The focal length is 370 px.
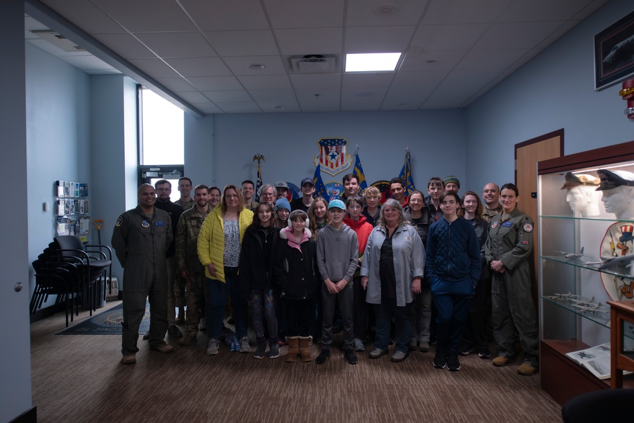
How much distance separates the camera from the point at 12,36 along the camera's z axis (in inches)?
92.3

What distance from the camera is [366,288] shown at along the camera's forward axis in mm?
3496

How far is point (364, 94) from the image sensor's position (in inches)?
211

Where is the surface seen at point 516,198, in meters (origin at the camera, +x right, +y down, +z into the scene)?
(1.82, -0.12, 3.37)

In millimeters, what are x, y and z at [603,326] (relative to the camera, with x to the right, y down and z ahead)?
(1847, 739, 2381)

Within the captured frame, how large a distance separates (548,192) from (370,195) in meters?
1.61

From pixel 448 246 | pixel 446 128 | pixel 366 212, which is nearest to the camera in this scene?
pixel 448 246

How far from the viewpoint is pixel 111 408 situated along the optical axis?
2.65 metres

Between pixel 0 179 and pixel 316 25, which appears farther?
pixel 316 25

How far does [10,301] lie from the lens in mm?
2301

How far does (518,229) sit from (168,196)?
12.2 ft

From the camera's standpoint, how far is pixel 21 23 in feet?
8.04

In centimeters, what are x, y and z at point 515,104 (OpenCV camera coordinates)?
(244, -132, 455)

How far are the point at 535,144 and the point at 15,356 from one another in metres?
4.95

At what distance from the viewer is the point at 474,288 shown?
3.38 metres

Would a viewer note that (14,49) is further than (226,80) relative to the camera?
No

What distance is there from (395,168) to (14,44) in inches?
206

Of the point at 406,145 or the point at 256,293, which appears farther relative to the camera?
the point at 406,145

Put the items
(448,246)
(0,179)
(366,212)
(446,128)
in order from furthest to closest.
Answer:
(446,128) > (366,212) > (448,246) > (0,179)

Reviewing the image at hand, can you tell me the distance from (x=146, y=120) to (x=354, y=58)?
4458 mm

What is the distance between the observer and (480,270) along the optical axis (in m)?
3.24

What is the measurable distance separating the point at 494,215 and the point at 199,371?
3111mm

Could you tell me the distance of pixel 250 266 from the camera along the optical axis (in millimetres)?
3420
